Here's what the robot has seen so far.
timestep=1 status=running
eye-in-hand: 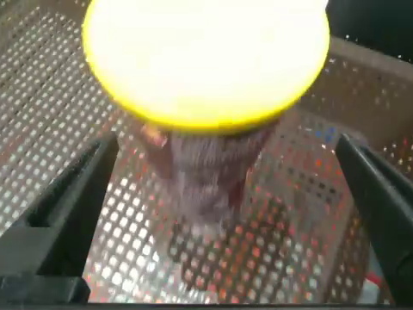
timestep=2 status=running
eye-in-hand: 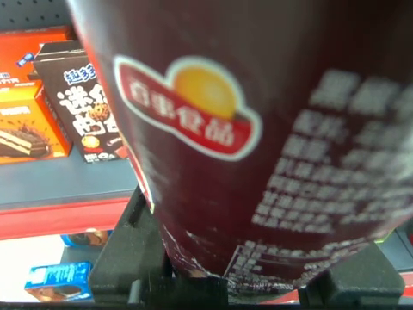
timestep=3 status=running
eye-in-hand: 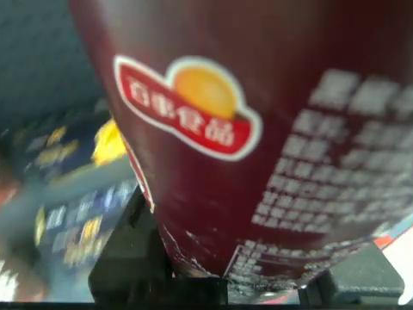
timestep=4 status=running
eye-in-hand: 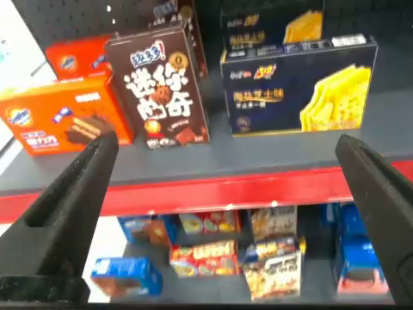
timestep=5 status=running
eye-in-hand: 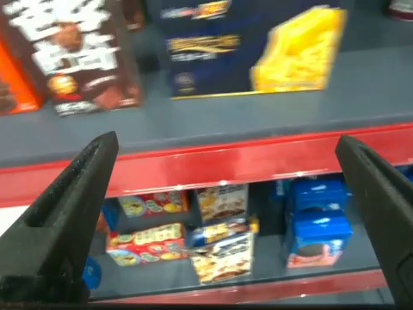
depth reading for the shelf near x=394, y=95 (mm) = 291
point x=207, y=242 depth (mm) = 456
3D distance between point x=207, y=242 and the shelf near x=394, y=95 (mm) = 321
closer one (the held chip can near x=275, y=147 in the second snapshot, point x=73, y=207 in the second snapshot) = held chip can near x=275, y=147 in the second snapshot
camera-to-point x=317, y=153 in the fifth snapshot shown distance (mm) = 269
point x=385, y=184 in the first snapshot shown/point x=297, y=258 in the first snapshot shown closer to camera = point x=385, y=184 in the first snapshot shown
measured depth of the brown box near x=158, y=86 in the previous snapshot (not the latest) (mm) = 325
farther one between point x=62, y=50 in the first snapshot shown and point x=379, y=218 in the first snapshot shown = point x=62, y=50 in the first snapshot shown
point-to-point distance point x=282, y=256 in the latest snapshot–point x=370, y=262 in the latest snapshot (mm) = 175
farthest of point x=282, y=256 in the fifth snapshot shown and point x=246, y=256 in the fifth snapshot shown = point x=282, y=256 in the fifth snapshot shown
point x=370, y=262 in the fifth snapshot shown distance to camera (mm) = 573
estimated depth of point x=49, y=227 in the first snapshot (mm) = 80
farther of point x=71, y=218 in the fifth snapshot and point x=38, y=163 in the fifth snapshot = point x=38, y=163 in the fifth snapshot
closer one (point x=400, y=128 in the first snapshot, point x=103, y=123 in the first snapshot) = point x=400, y=128 in the first snapshot
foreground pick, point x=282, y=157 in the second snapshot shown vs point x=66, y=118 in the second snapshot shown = point x=282, y=157 in the second snapshot shown
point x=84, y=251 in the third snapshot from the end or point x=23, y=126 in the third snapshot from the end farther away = point x=23, y=126 in the third snapshot from the end
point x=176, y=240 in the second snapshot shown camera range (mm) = 60
